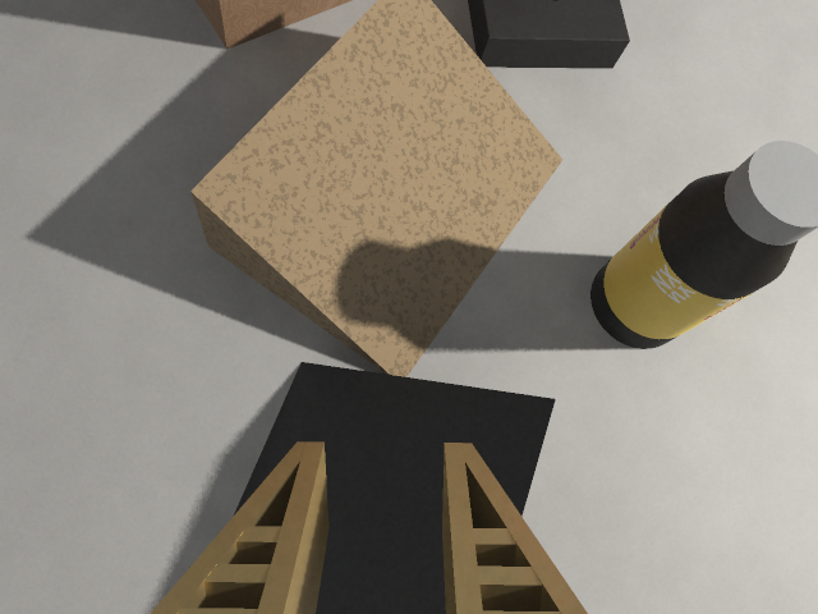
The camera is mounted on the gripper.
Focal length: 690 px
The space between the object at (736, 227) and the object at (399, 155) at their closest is 43 mm.
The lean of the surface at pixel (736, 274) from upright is 23°.
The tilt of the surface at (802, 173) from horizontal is 0°.
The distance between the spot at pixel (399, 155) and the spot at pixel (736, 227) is 134 mm.
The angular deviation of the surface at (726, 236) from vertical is 23°.
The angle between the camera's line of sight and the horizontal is 69°.
